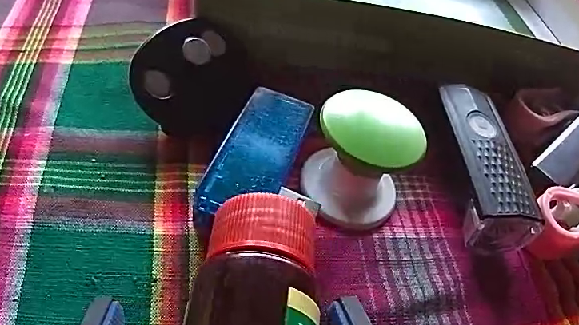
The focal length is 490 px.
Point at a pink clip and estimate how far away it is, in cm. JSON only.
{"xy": [558, 243], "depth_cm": 14.3}
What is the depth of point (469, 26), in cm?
17.9
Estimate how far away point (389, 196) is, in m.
0.16
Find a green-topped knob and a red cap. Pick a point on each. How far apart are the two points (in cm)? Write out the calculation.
Green-topped knob: at (376, 134), depth ≈ 13.8 cm
Red cap: at (278, 224), depth ≈ 11.7 cm
Gap across the image ≈ 3.9 cm
Depth gap = 13.8 − 11.7 = 2.1 cm
Straight-line distance = √(gap across the image² + depth gap²) = √(3.9² + 2.1²) = 4.4 cm
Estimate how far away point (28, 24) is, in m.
0.20
